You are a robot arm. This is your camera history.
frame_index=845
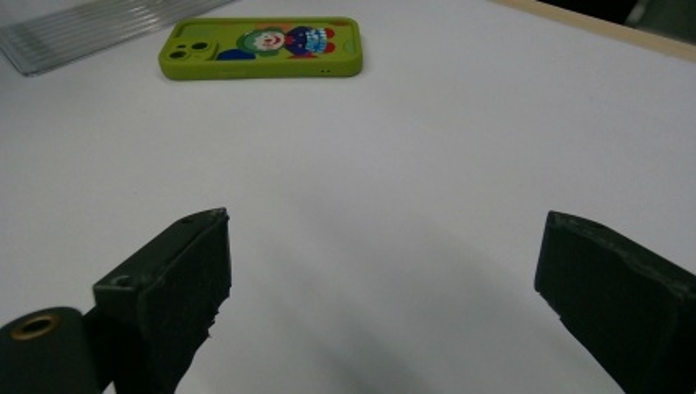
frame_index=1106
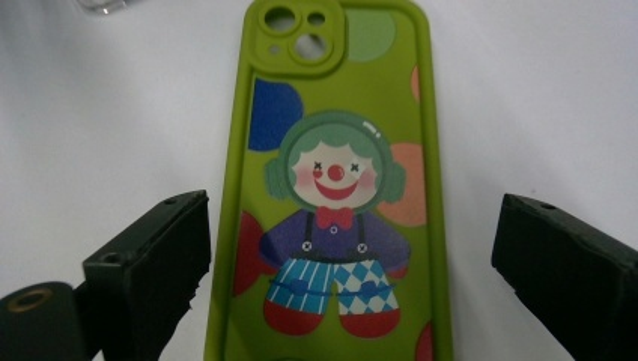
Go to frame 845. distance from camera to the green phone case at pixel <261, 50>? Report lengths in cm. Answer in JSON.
{"estimate_cm": 26.9}
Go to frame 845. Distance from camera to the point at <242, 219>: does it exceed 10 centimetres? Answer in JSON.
{"estimate": true}
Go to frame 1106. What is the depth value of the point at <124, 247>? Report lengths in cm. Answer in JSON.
{"estimate_cm": 6.2}
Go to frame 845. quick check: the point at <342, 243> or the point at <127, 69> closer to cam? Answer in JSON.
{"estimate": "point at <342, 243>"}
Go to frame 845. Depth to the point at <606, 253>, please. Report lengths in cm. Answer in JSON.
{"estimate_cm": 7.4}
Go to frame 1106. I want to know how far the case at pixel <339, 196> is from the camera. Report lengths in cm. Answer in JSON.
{"estimate_cm": 11.4}
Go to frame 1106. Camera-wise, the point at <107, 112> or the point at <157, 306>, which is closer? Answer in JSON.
{"estimate": "point at <157, 306>"}
